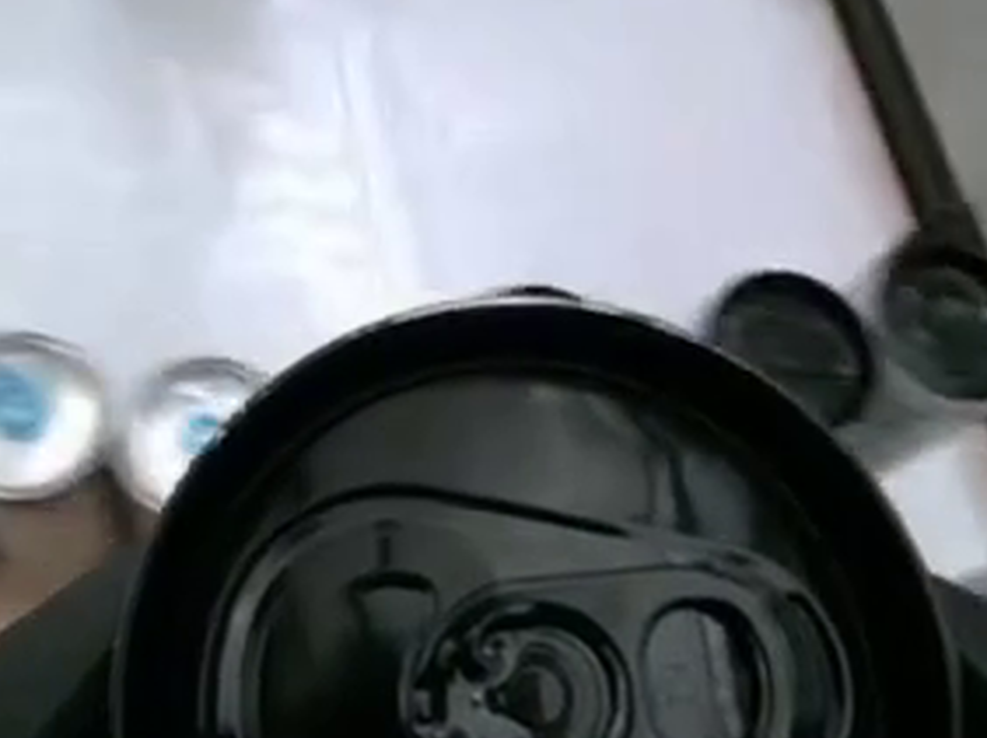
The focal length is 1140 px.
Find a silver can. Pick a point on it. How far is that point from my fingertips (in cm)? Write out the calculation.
Where the fingertips would meet: at (488, 606), depth ≈ 10.9 cm
Silver can: at (201, 389), depth ≈ 33.0 cm
Forward = object depth − fingertip depth = 33.0 − 10.9 = 22.1 cm
Right of the fingertips ≈ -6.2 cm
Down from the fingertips ≈ -2.5 cm
Distance = √(forward² + right² + down²) = √(22.1² + (-6.2)² + (-2.5)²) = 23.1 cm
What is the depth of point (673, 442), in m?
0.08
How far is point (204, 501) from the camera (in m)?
0.08
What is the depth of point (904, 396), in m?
0.34
